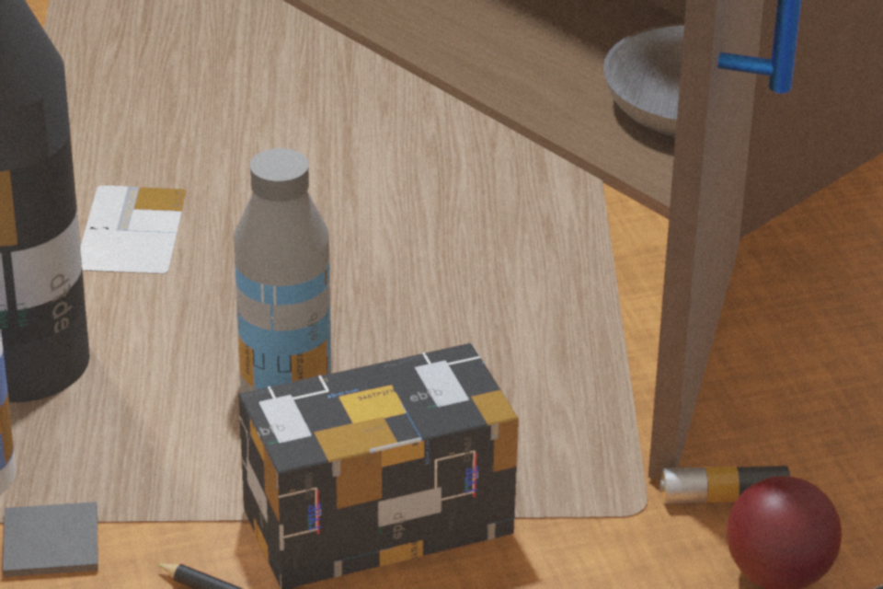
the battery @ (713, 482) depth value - 4.3 feet
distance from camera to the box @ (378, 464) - 4.1 feet
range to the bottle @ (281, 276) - 4.3 feet
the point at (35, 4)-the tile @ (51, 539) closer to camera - the tile @ (51, 539)
